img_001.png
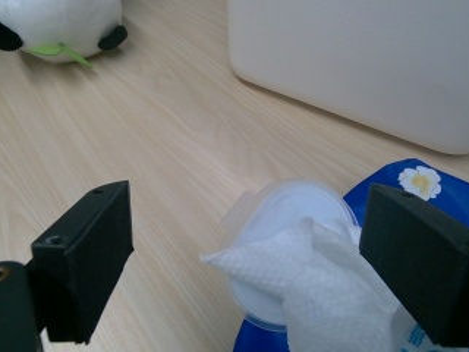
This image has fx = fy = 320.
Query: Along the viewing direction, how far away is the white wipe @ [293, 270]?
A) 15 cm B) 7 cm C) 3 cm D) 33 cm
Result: A
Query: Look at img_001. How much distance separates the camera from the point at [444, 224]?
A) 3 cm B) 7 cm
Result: B
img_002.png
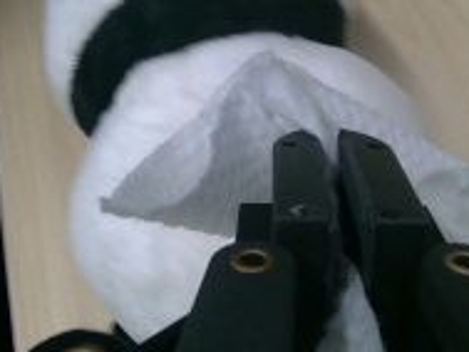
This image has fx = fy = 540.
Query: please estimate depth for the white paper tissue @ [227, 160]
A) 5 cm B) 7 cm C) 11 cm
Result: C
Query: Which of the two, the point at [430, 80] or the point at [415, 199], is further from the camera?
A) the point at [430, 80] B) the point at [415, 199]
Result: A
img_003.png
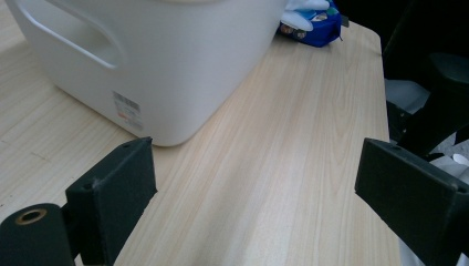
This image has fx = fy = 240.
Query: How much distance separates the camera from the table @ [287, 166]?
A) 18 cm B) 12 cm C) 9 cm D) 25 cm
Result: D
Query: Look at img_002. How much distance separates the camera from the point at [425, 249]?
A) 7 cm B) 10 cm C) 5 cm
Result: A
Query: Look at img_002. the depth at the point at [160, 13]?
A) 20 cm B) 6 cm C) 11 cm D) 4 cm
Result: A
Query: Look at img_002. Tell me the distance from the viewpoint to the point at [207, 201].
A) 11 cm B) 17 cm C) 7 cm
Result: A
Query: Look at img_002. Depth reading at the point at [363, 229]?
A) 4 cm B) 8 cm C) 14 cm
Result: B
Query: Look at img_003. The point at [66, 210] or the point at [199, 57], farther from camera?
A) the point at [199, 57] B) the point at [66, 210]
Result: A
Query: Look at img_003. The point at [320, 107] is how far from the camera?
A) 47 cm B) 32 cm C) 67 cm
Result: B
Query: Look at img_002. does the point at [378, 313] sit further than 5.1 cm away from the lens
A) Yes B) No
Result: A
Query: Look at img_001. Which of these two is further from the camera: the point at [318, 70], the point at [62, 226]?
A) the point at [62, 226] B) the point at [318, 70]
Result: B
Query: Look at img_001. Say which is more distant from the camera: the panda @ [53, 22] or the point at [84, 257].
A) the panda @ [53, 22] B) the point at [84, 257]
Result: A
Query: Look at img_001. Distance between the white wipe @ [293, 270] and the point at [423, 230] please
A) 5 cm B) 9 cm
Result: B
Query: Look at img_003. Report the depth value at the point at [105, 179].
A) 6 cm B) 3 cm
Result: A
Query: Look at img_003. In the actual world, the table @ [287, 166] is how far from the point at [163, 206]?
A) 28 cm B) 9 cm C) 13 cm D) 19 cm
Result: C
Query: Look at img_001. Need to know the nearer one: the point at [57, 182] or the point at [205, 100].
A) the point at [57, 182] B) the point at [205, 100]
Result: A
